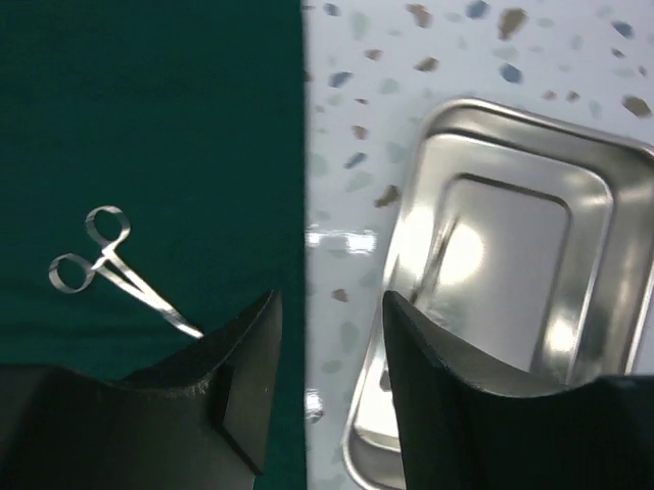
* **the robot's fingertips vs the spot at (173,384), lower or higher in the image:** higher
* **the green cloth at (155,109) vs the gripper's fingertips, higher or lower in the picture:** higher
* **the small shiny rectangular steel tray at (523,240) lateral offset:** right 0.132 metres
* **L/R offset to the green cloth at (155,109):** left 0.120 metres
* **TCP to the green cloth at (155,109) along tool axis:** 0.163 metres
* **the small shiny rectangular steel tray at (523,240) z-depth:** 0.278 metres
